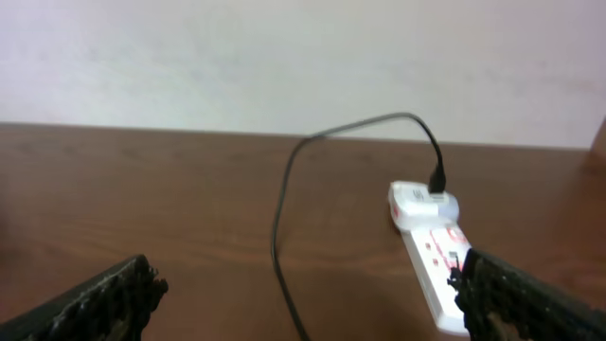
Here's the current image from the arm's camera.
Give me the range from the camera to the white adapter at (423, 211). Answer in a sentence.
The scene depth at the white adapter is 33.2 cm.
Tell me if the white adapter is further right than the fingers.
yep
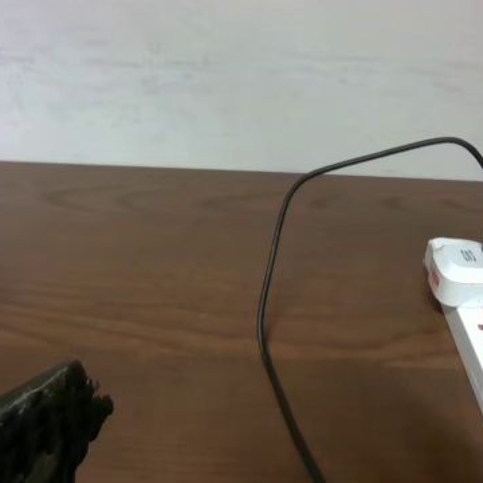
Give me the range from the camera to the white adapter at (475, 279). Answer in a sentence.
The scene depth at the white adapter is 32.8 cm.
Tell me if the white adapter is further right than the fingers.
yep
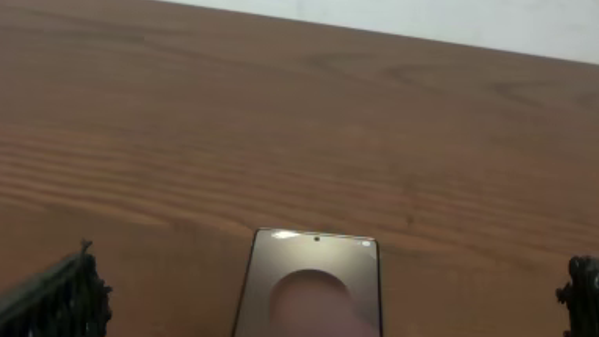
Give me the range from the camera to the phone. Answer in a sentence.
The scene depth at the phone is 27.2 cm.
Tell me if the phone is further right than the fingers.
nope
